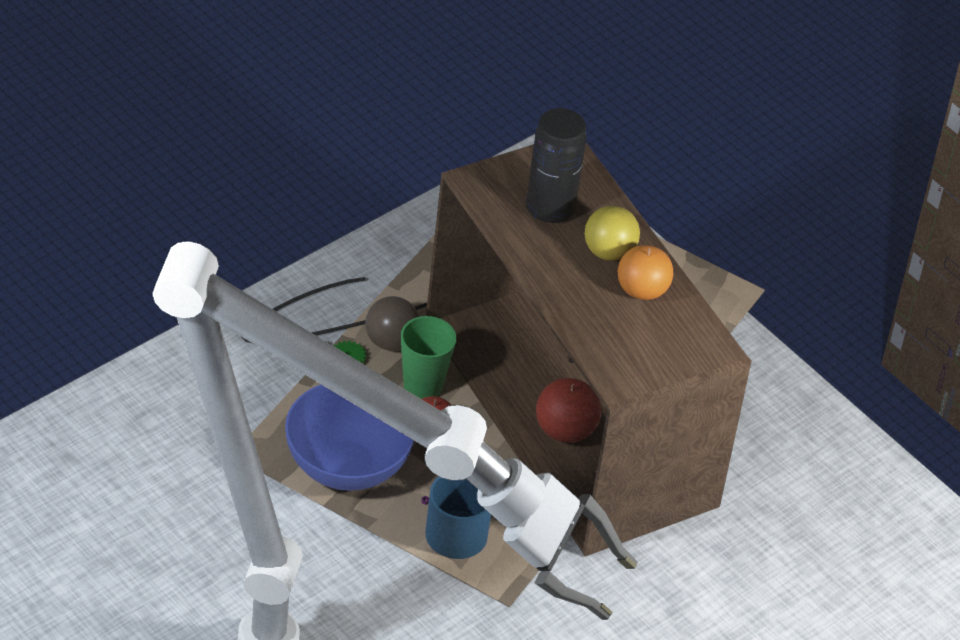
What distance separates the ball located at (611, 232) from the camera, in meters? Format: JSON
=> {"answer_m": 4.07}
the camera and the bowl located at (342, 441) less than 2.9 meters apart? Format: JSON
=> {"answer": false}
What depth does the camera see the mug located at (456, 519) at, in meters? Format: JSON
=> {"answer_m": 4.08}
